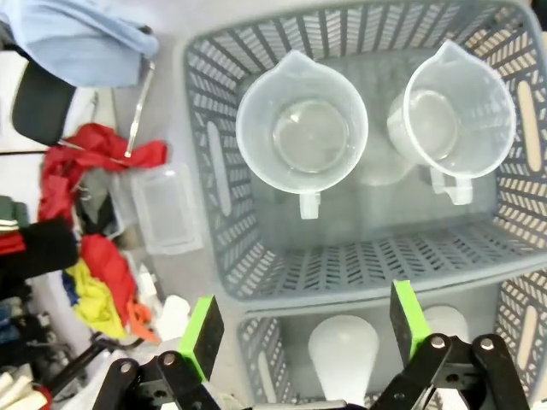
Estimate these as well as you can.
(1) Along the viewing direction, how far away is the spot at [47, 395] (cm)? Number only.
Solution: 78.4
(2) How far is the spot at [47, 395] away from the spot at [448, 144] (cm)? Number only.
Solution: 139.5
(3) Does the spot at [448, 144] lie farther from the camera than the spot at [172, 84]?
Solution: no
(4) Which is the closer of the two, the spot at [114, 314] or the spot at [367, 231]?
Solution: spot at [367, 231]
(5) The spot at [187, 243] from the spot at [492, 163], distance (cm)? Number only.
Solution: 128.8
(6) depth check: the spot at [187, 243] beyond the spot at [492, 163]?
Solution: yes
